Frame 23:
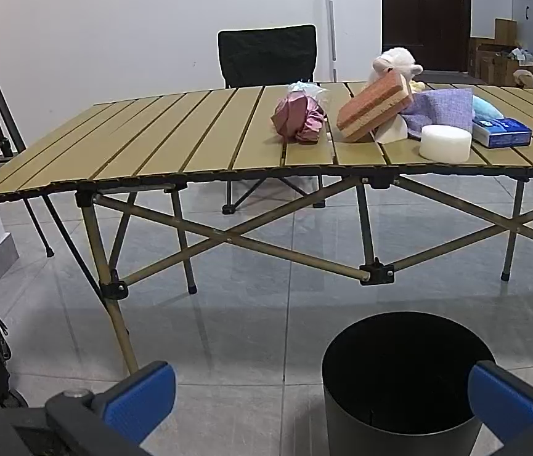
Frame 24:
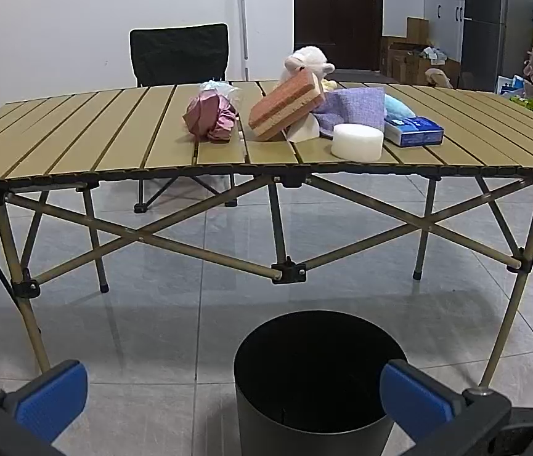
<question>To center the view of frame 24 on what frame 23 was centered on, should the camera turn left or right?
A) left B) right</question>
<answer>A</answer>
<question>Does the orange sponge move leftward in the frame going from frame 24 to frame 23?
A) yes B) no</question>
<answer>B</answer>
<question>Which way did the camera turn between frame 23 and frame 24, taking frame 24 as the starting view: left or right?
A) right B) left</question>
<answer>B</answer>
